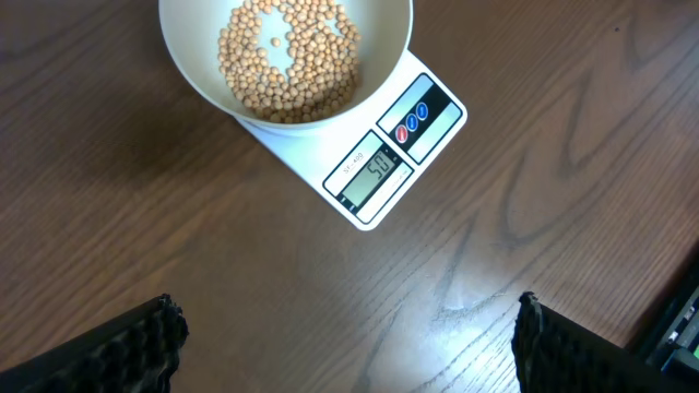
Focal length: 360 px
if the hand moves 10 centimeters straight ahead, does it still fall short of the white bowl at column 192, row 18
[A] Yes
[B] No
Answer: A
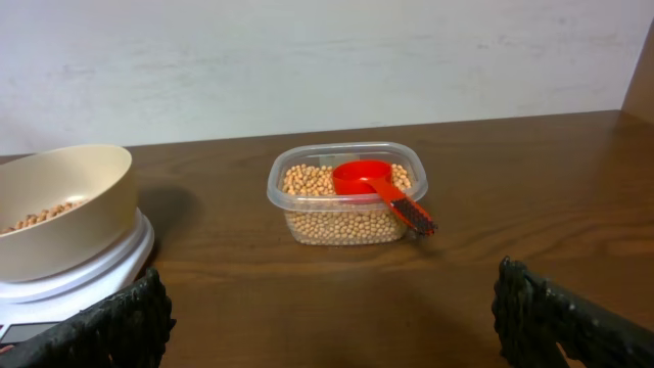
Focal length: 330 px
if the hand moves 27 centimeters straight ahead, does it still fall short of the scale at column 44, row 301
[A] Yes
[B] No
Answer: B
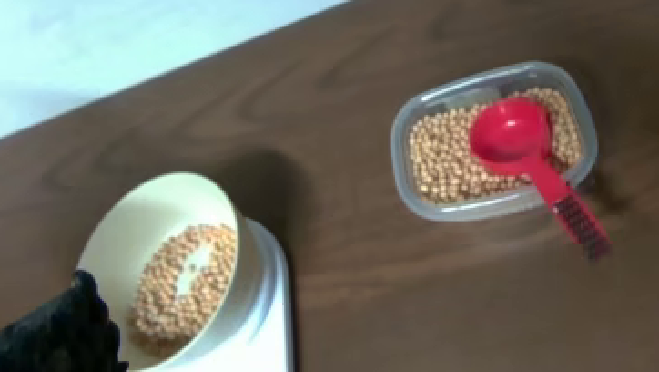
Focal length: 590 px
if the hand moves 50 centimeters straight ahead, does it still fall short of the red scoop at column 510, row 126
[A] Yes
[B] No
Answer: B
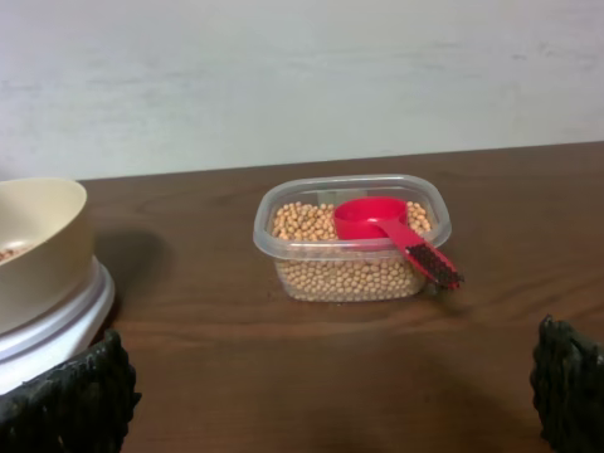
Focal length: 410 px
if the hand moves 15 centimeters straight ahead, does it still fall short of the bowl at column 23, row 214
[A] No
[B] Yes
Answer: B
